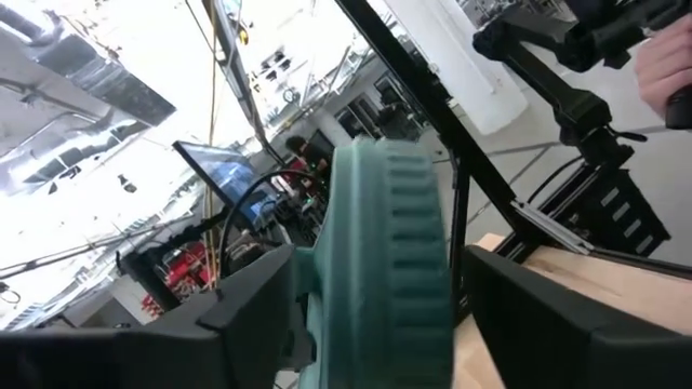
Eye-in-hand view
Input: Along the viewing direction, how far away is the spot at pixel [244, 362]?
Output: ~6.9cm
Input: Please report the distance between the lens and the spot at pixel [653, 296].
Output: ~53.0cm
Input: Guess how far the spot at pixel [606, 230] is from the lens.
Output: ~89.0cm
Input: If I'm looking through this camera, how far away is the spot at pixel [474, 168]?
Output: ~82.5cm
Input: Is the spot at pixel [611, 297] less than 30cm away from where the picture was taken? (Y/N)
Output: N
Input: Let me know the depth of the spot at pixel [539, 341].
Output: ~7.1cm
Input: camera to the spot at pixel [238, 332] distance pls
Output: ~6.5cm
